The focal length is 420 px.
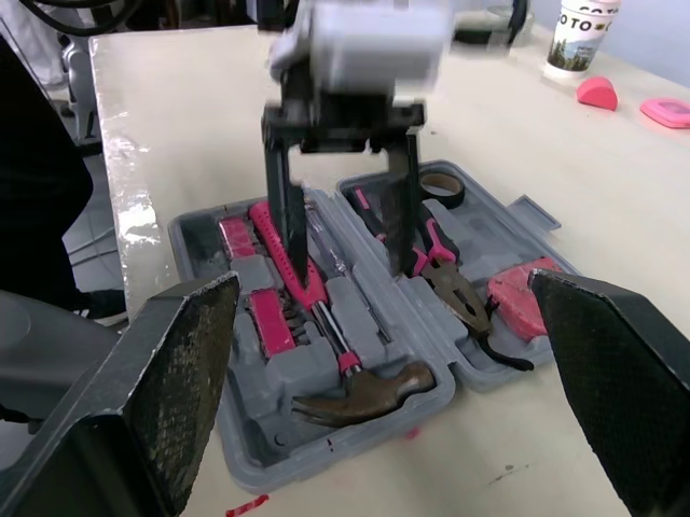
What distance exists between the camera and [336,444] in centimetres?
19.6

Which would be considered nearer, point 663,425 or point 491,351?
point 663,425

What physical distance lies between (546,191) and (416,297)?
0.20 m

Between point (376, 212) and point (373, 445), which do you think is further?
point (376, 212)

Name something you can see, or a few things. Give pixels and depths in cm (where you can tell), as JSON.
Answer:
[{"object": "pliers", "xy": [449, 276], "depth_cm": 27.7}, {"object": "hammer", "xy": [303, 284]}, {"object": "thin screwdriver", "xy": [322, 232], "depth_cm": 30.9}, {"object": "black tape roll", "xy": [439, 187], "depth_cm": 35.3}, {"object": "pink tape measure", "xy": [521, 295], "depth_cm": 26.6}]

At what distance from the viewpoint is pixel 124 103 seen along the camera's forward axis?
1.602ft

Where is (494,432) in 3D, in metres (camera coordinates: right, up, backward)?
(0.078, -0.090, -0.220)

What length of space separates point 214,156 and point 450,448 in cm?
32.3

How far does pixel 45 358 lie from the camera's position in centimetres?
35.2

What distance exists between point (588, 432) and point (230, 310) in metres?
0.08

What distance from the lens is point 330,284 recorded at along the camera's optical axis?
10.65 inches

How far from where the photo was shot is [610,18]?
52.0cm

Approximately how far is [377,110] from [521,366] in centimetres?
15.1

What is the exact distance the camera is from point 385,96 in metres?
0.19

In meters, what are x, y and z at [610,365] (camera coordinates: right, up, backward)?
(0.045, -0.018, -0.071)

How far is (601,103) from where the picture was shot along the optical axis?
523 millimetres

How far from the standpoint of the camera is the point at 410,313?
0.25 m

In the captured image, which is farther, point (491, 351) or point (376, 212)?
point (376, 212)
